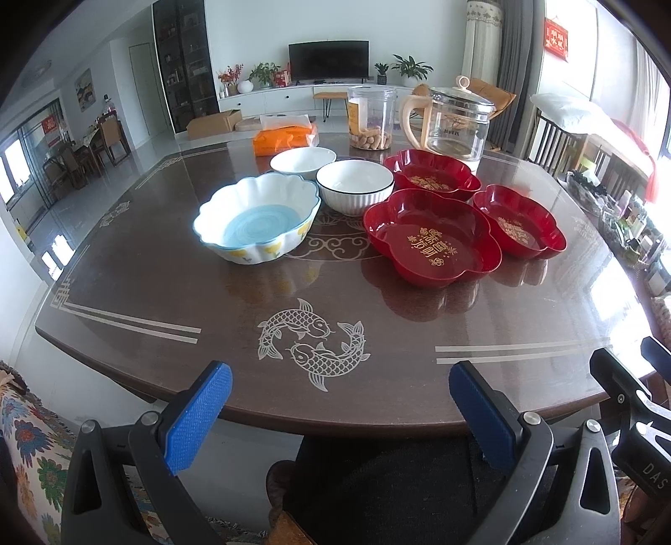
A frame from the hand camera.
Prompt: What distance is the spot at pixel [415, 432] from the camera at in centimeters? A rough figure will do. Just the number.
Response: 20

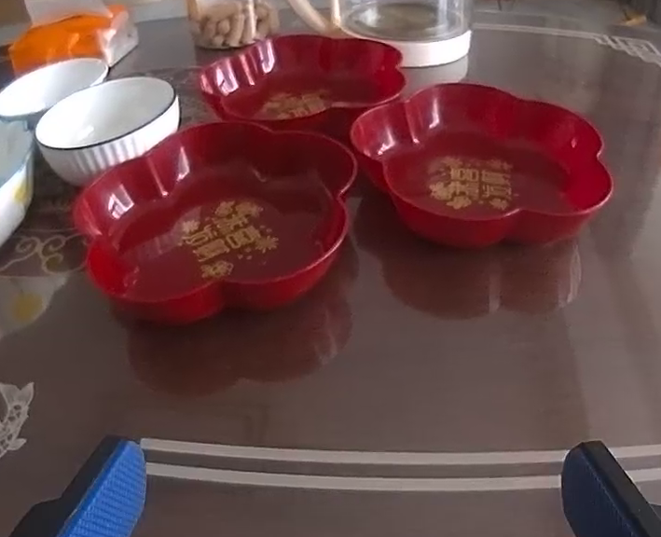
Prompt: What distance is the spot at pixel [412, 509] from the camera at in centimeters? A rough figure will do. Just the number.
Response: 23

